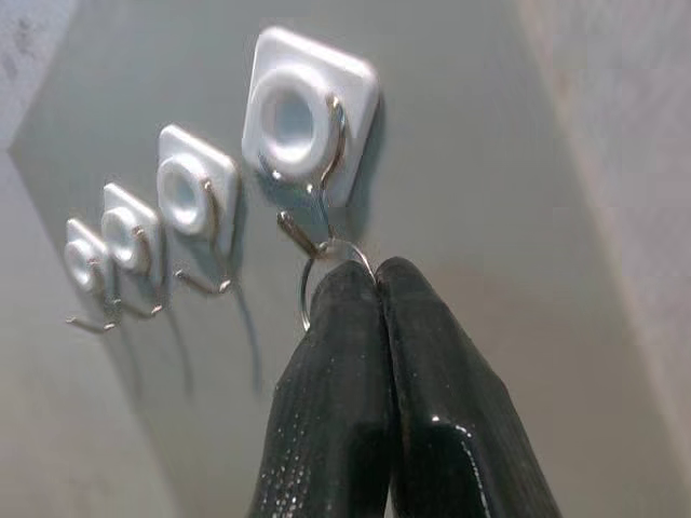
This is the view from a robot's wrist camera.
Q: Which is the closer of the two, the spot at (198, 212) or the spot at (124, 323)?
A: The spot at (198, 212)
Q: Tell me: the spot at (48, 106) or the spot at (552, 174), which is nearer the camera?
A: The spot at (552, 174)
Q: What is the range offset of the spot at (262, 72) behind the spot at (475, 121)?
A: 2.5 cm
Q: What's the camera depth reading for the spot at (396, 345)?
A: 6.8 cm
